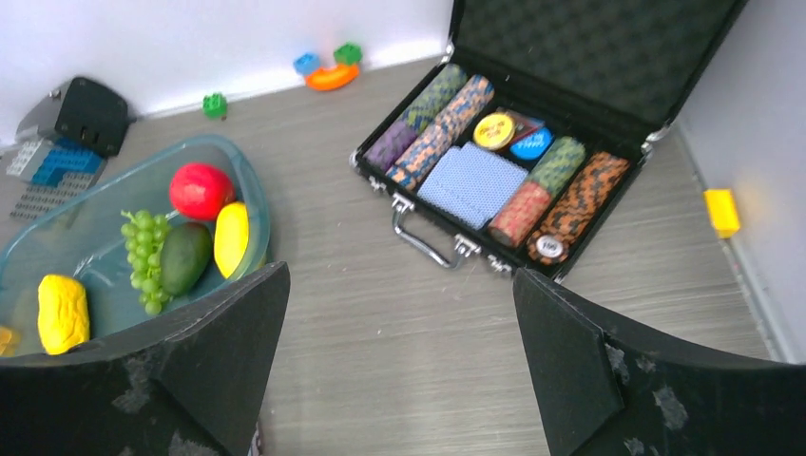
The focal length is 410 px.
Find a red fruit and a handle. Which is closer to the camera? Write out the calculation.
Red fruit: at (202, 189), depth ≈ 52.7 cm
Handle: at (466, 247), depth ≈ 45.1 cm
Comparison: 45.1 < 52.7
Answer: handle
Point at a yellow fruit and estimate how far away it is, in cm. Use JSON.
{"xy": [63, 322], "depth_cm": 51.9}
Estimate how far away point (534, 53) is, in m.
0.502
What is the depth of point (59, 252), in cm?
57.2
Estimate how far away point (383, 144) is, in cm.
52.0
